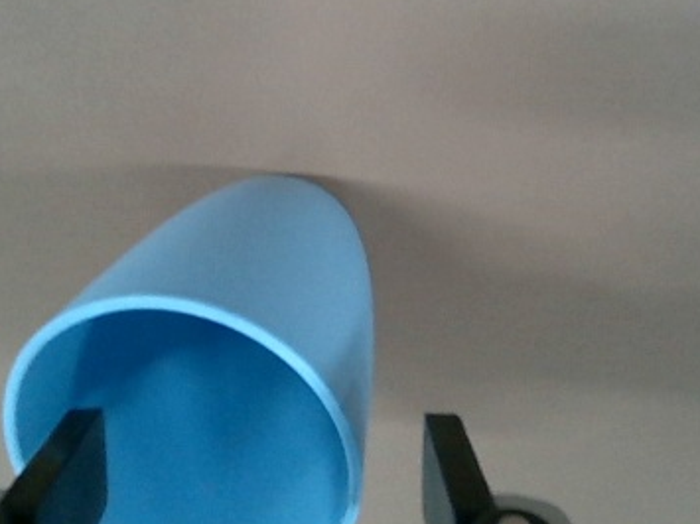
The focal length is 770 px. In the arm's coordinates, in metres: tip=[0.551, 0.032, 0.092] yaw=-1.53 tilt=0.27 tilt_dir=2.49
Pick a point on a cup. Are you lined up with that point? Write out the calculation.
Cup: pixel (219, 345)
Spot straight below the gripper: (334, 257)
Offset right in the picture ≈ -0.026 m
Offset up in the picture ≈ -0.007 m
Picture right, in the arm's axes = (cos(yaw), sin(yaw)) = (cos(-1.53), sin(-1.53)) = (0.041, -0.999)
Picture up, in the arm's axes = (-sin(yaw), cos(yaw)) = (0.999, 0.041)
Move = offset right × picture right + offset up × picture up = -0.026 × (0.041, -0.999) + (-0.007) × (0.999, 0.041) = (-0.008, 0.026) m
Target = tip + move = (0.551, 0.032) + (-0.008, 0.026) = (0.543, 0.058) m
Distance to move = √((-0.008)² + 0.026²) = 0.027 m
Lined up (within 0.02 m)? 0.027 ≥ 0.02, so no
